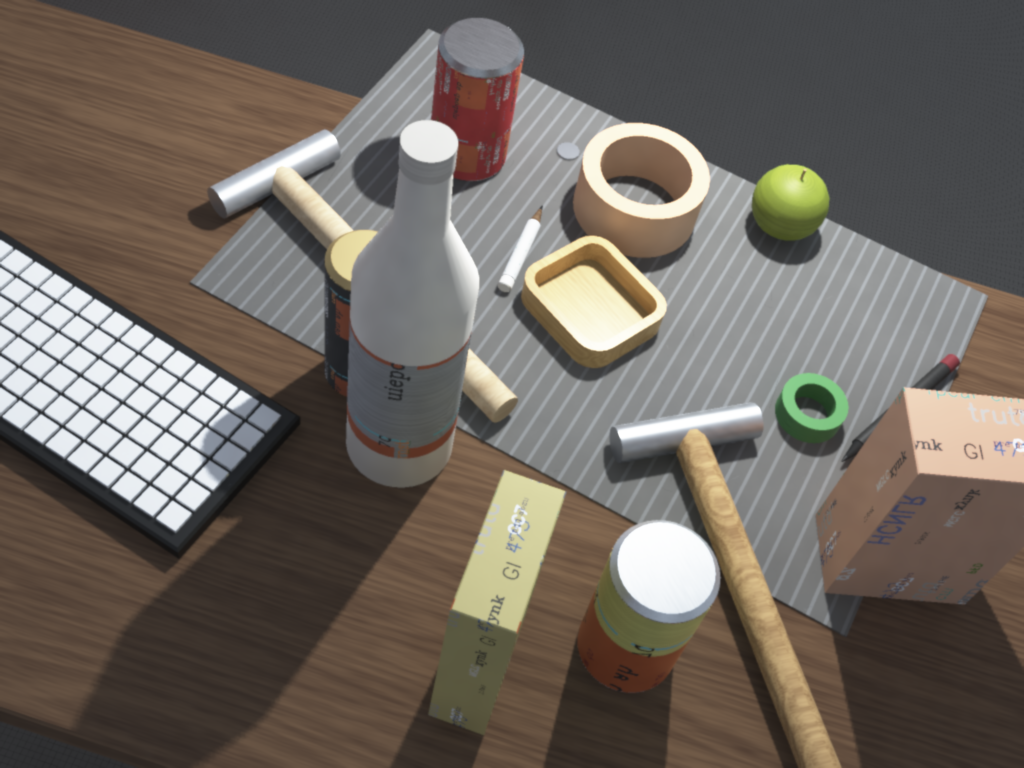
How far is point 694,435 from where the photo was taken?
2.969 ft

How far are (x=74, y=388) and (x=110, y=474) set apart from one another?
0.075m

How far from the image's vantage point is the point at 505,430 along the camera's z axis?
91.8cm

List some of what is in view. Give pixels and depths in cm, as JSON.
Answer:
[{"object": "can", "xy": [477, 92], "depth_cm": 96.2}, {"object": "coin", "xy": [568, 151], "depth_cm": 107.9}]

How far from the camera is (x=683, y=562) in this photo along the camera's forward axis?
74.0 centimetres

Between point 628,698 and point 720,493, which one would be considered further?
point 720,493

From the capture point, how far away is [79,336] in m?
0.899

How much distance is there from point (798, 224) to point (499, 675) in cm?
48.8

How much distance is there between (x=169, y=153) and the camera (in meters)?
1.027

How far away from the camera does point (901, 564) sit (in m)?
0.836

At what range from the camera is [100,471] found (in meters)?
0.842

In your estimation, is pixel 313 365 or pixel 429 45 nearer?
pixel 313 365

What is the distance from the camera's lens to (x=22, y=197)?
0.983m

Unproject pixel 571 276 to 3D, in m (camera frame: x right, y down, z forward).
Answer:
(0.047, -0.085, 1.002)

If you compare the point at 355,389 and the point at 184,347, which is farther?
the point at 184,347

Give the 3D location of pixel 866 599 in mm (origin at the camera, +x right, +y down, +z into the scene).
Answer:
(247, 150, 880)

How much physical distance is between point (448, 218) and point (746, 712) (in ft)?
1.248

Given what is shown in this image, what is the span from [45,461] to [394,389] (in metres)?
0.254
